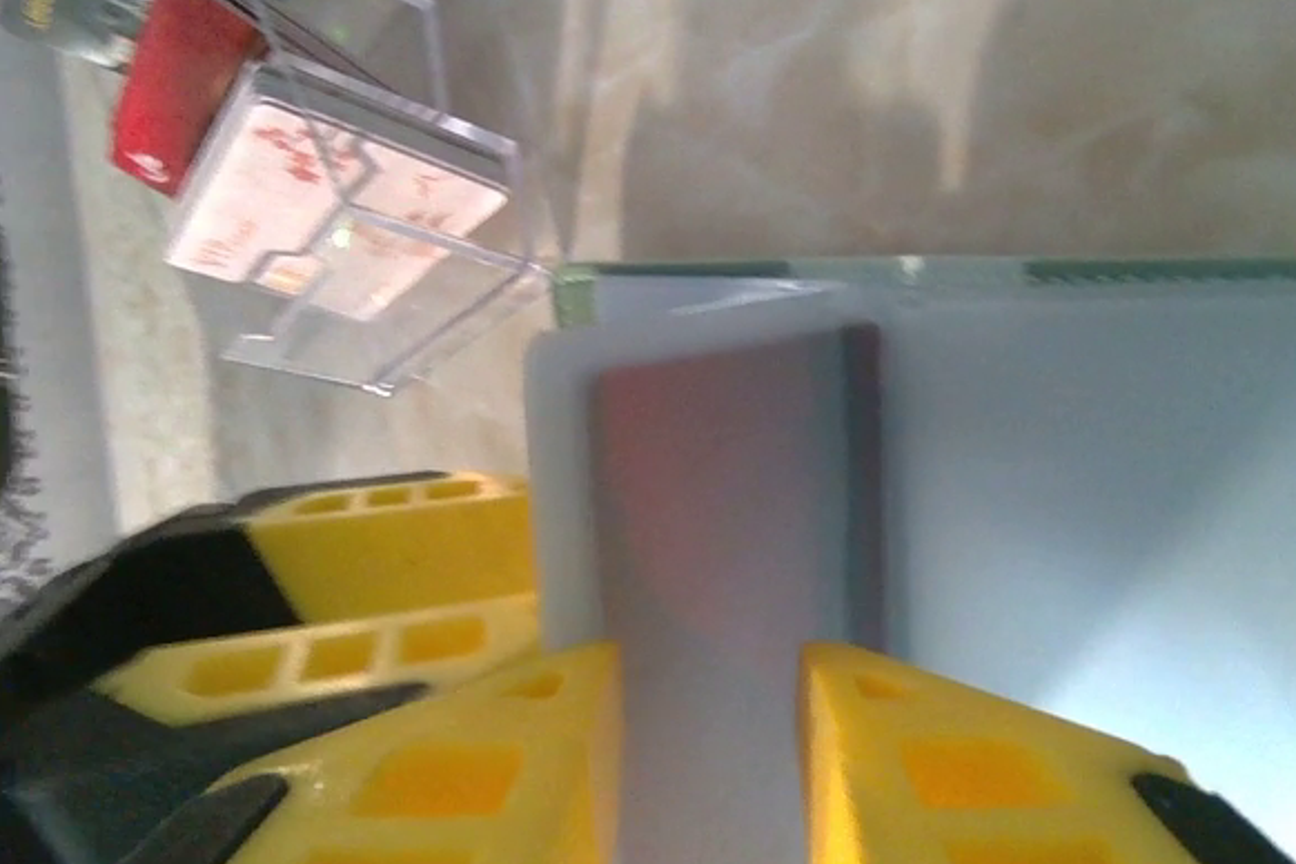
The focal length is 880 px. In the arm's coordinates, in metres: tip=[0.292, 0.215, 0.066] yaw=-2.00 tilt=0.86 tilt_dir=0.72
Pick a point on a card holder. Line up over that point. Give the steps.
Card holder: at (1107, 479)
Where the gripper would land: (978, 556)
Error right in the image: about 0.018 m
Error up in the image: about 0.016 m
Image right, in the arm's axes = (cos(yaw), sin(yaw)) = (cos(-2.00), sin(-2.00)) = (-0.416, -0.909)
Image up, in the arm's axes = (-sin(yaw), cos(yaw)) = (0.909, -0.416)
Move = error right * image right + error up * image up = 0.018 * (-0.416, -0.909) + 0.016 * (0.909, -0.416) = (0.007, -0.023) m
New position = tip + move = (0.292, 0.215) + (0.007, -0.023) = (0.299, 0.192) m
Distance to move = sqrt(0.007^2 + (-0.023)^2) = 0.024 m
Lined up before the move (within 0.02 m)? 0.024 >= 0.02, so no
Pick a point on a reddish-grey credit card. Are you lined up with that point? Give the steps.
Reddish-grey credit card: at (729, 524)
Where the gripper would land: (978, 556)
Error right in the image: about -0.011 m
Error up in the image: about 0.012 m
Image right, in the arm's axes = (cos(yaw), sin(yaw)) = (cos(-2.00), sin(-2.00)) = (-0.416, -0.909)
Image up, in the arm's axes = (-sin(yaw), cos(yaw)) = (0.909, -0.416)
Move = error right * image right + error up * image up = -0.011 * (-0.416, -0.909) + 0.012 * (0.909, -0.416) = (0.015, 0.005) m
New position = tip + move = (0.292, 0.215) + (0.015, 0.005) = (0.307, 0.220) m
Distance to move = sqrt(0.015^2 + 0.005^2) = 0.016 m
Lined up (within 0.02 m)? 0.016 < 0.02, so yes
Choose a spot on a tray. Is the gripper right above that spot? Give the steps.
Tray: at (328, 145)
Where the gripper would land: (978, 556)
Error right in the image: about -0.124 m
Error up in the image: about 0.066 m
Image right, in the arm's axes = (cos(yaw), sin(yaw)) = (cos(-2.00), sin(-2.00)) = (-0.416, -0.909)
Image up, in the arm's axes = (-sin(yaw), cos(yaw)) = (0.909, -0.416)
Move = error right * image right + error up * image up = -0.124 * (-0.416, -0.909) + 0.066 * (0.909, -0.416) = (0.112, 0.085) m
New position = tip + move = (0.292, 0.215) + (0.112, 0.085) = (0.404, 0.300) m
Distance to move = sqrt(0.112^2 + 0.085^2) = 0.141 m
Lined up (within 0.02 m)? 0.141 >= 0.02, so no
